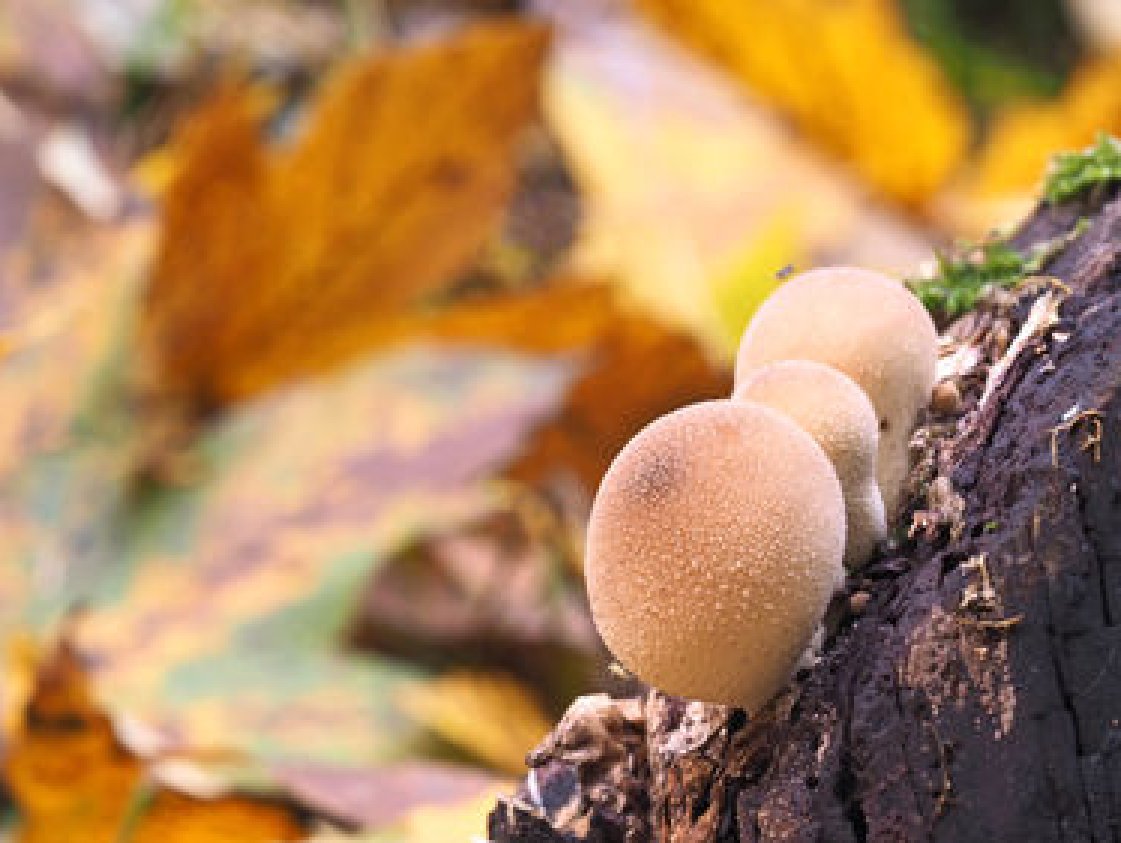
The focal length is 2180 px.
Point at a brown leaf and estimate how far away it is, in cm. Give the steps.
Pixel: (334, 214)
Edge pixels: (148, 364), (544, 40)
Apparent size = √((544 - 148)² + (364 - 40)²) = 512 px
Actual size ≈ 8.7 cm
Distance from the camera = focal length × actual size / apparent size = 2180 × 8.7 / 512 = 37.0 cm
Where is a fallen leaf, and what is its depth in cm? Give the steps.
Pixel: (298, 553)
Edge pixels: (130, 715), (514, 355)
Apparent size = √((514 - 130)² + (715 - 355)²) = 526 px
Actual size ≈ 8.1 cm
Distance from the camera = focal length × actual size / apparent size = 2180 × 8.1 / 526 = 33.6 cm
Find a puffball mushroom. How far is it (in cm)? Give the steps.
Pixel: (714, 550)
Edge pixels: (690, 694), (741, 403)
Apparent size = √((741 - 690)² + (694 - 403)²) = 295 px
Actual size ≈ 2.7 cm
Distance from the camera = focal length × actual size / apparent size = 2180 × 2.7 / 295 = 20.0 cm
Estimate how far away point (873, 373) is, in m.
0.218
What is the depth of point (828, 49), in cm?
50.4
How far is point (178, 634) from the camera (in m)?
0.331
